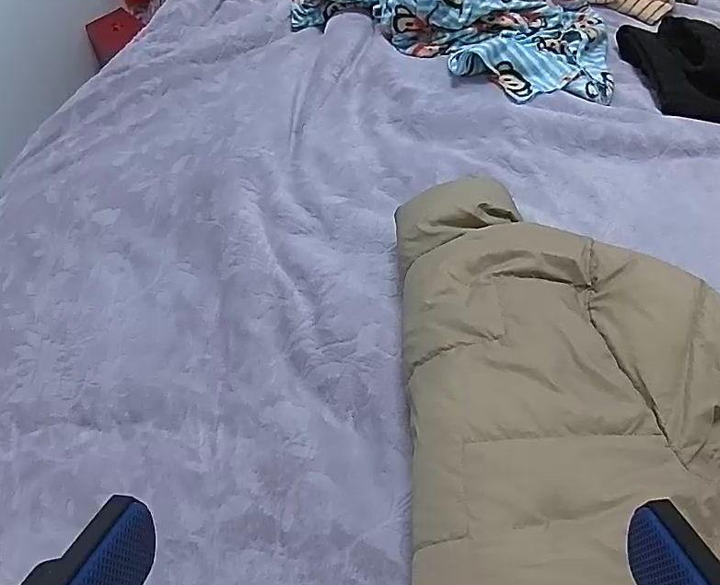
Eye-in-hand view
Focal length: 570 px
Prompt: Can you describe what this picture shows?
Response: A folded tan puffer jacket lies on a soft pale purple bedspread, with a blue patterned garment and other clothes farther back and two gripper fingers at the bottom edge.

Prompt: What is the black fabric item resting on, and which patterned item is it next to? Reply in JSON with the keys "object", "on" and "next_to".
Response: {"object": "black fabric item", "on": "pale purple bedspread", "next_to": "blue cartoon-print garment"}

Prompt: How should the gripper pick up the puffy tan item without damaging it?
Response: Pinch a fold gently and lift slowly.

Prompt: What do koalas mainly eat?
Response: Koalas mainly eat eucalyptus leaves.

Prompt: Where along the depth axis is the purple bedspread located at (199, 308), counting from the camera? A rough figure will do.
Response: Around 53 centimeters.

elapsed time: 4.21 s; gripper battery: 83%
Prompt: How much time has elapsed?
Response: 4.21 s

